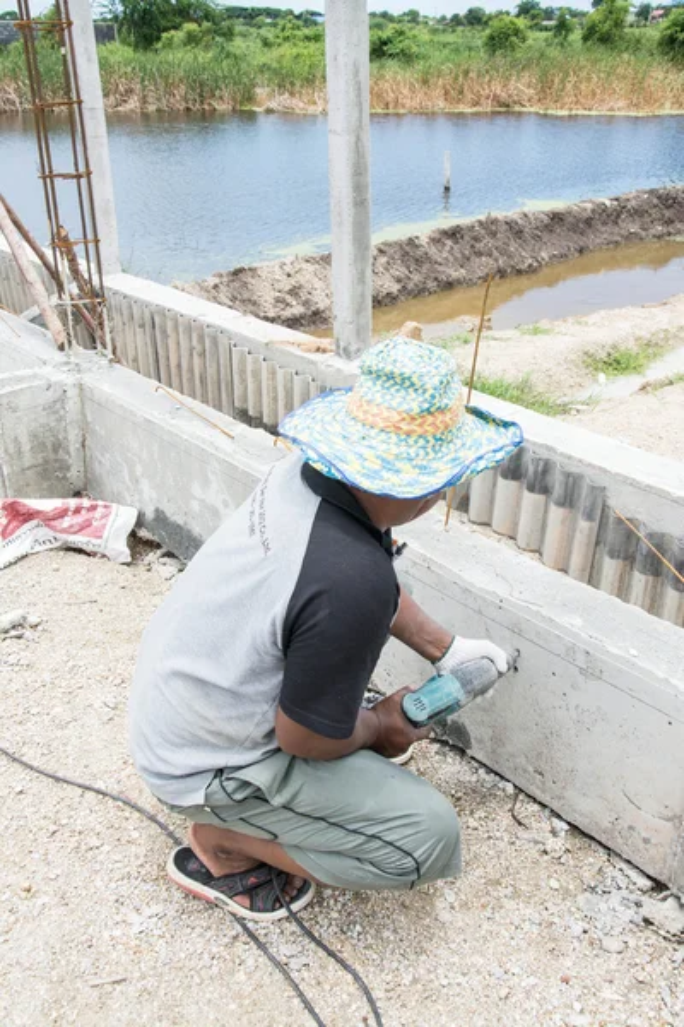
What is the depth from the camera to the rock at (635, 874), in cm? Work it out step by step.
Opposite edges: (610, 857), (651, 891)
Physical span across the view ≈ 15.2 cm
Span in pixels = √((651 − 610)² + (891 − 857)²) = 53 px
Focal length ≈ 870 px
Distance = focal length × physical span ÷ span in pixels = 870 × 15.2 ÷ 53 = 249.5 cm
